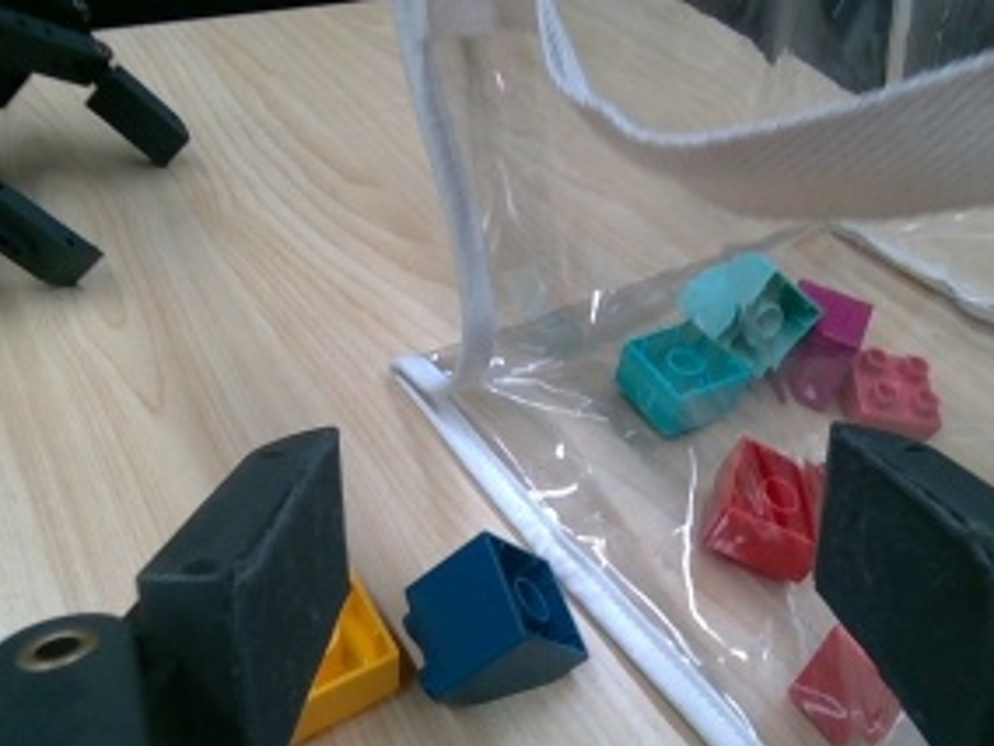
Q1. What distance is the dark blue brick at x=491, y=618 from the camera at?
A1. The depth is 18.2 cm.

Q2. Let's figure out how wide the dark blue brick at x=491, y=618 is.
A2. It measures about 4.2 cm.

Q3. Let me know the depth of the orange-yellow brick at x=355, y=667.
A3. The camera is 18.2 cm from the orange-yellow brick at x=355, y=667.

